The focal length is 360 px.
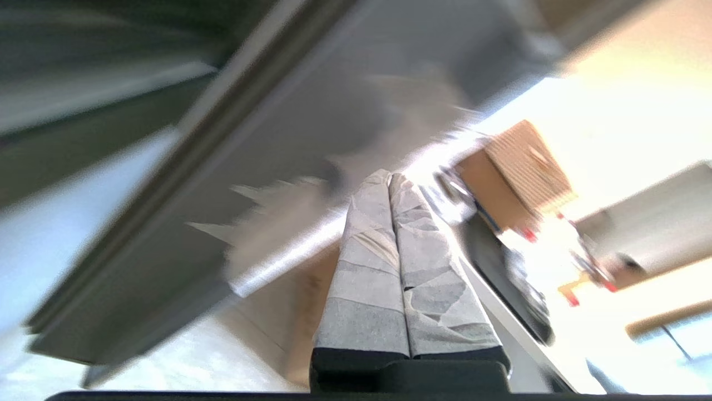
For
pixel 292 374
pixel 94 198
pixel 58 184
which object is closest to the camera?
pixel 58 184

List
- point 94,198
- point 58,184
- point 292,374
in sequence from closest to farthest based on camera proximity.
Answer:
1. point 58,184
2. point 94,198
3. point 292,374

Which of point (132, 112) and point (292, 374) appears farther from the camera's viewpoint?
point (292, 374)

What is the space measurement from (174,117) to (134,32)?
0.13 meters

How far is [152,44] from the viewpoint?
0.57 m

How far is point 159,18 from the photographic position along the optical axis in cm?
55.5

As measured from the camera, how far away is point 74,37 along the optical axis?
453 mm

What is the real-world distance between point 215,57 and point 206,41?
0.03 meters

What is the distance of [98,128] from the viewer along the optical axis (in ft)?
1.55

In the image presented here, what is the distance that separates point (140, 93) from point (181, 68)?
0.324ft

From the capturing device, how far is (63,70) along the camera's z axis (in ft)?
1.38

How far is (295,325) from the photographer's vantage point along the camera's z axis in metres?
1.42

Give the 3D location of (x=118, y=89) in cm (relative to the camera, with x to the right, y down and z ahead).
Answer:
(-33.2, -15.8, 50.1)

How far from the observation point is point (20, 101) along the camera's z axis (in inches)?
14.38

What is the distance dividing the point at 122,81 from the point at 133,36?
0.10m

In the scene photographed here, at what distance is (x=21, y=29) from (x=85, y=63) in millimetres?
61

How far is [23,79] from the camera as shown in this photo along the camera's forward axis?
37.8 centimetres

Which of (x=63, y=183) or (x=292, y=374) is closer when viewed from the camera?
(x=63, y=183)

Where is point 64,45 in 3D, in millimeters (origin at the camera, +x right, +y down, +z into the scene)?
(-354, -191, 437)

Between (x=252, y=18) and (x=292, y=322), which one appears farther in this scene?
(x=292, y=322)

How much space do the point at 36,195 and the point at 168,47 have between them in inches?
13.52

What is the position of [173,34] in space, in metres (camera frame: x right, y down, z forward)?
(-0.298, -0.275, 0.587)

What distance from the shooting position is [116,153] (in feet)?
1.54
